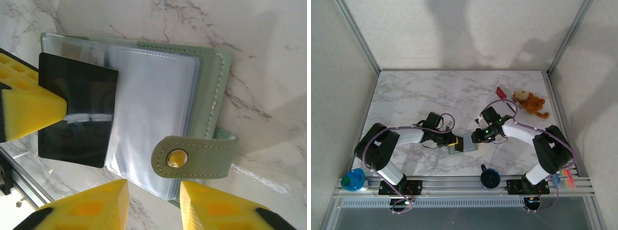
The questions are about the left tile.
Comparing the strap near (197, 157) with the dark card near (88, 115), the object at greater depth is the dark card.
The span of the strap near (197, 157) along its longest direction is 4.2 cm.
